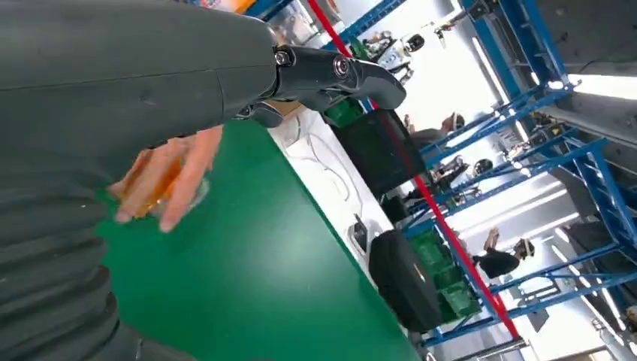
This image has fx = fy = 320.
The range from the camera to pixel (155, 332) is 12.5 inches.
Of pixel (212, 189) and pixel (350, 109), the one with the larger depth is pixel (350, 109).
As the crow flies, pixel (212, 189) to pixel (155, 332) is 9.0 inches.
